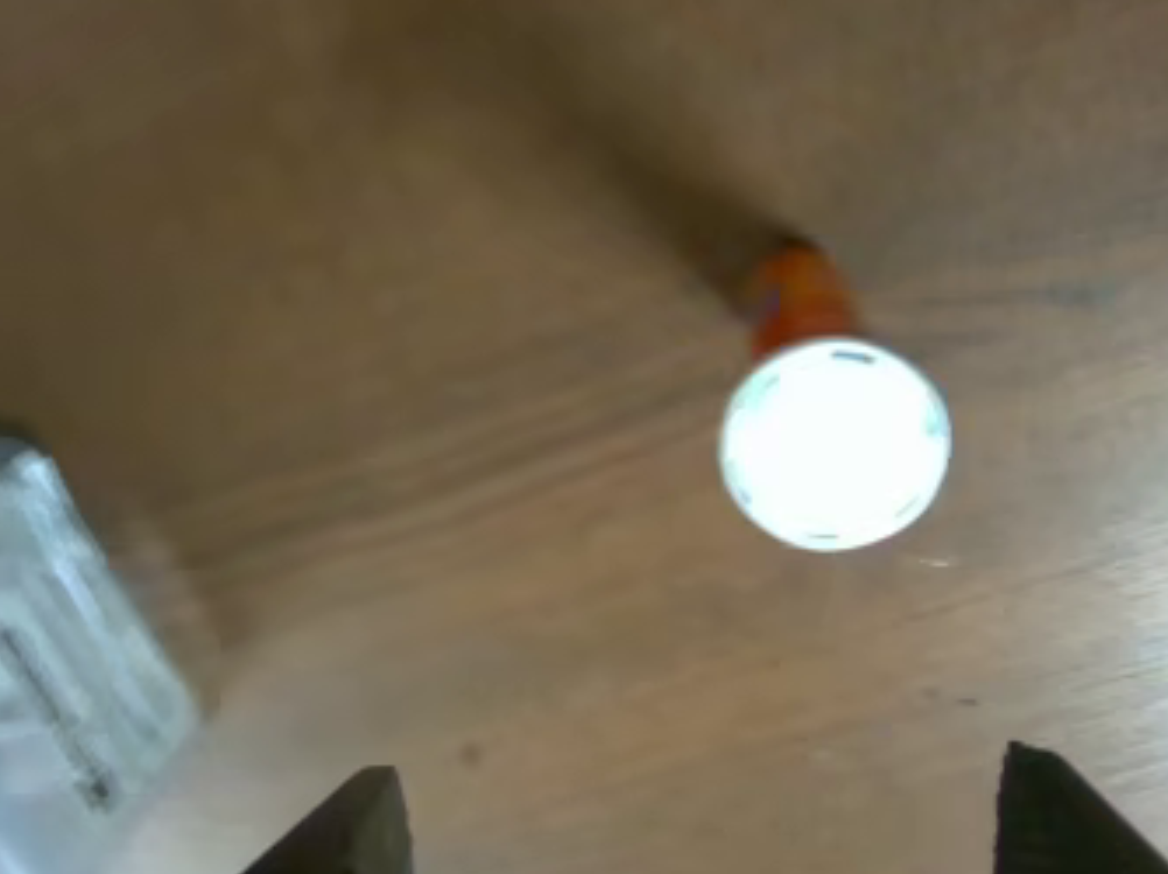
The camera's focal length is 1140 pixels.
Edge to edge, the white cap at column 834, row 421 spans 35 mm.
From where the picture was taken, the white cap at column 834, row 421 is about 177 mm away.
